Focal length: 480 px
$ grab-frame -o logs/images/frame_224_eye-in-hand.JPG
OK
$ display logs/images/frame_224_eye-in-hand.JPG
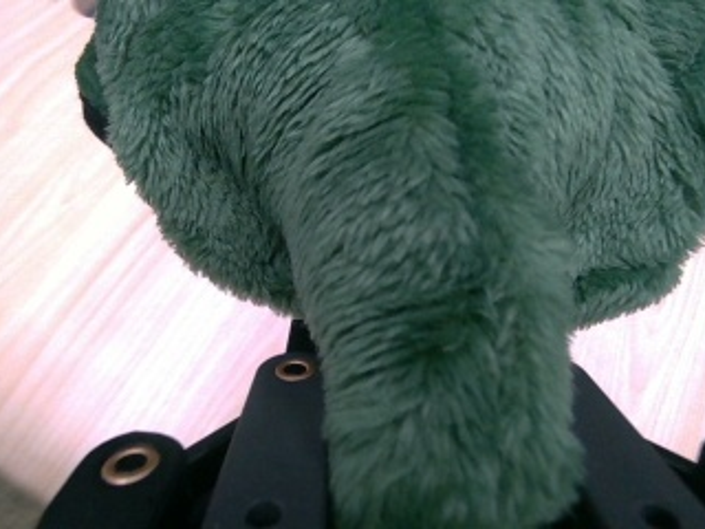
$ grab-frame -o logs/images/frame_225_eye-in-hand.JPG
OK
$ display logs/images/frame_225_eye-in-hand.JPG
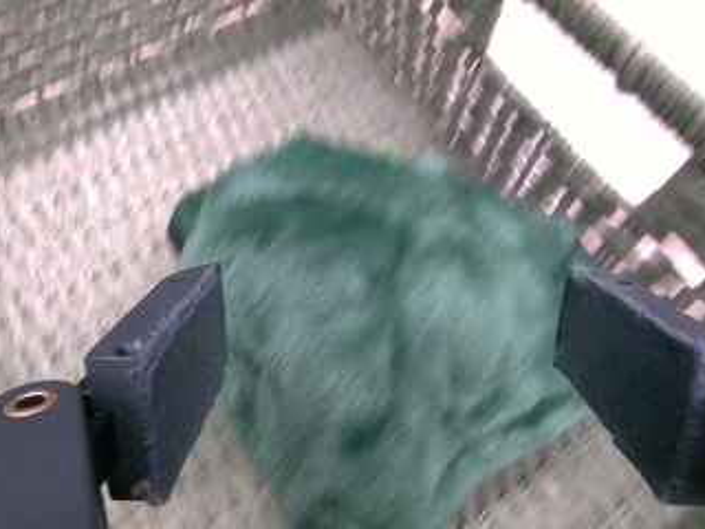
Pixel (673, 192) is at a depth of 142 millimeters.
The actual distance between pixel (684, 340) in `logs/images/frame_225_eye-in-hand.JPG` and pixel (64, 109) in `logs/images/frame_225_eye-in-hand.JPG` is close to 296 millimeters.
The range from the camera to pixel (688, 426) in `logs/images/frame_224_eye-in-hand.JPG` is 256 millimeters.
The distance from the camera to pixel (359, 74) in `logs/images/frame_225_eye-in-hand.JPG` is 265 millimeters.
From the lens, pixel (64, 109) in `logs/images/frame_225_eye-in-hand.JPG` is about 259 millimeters away.
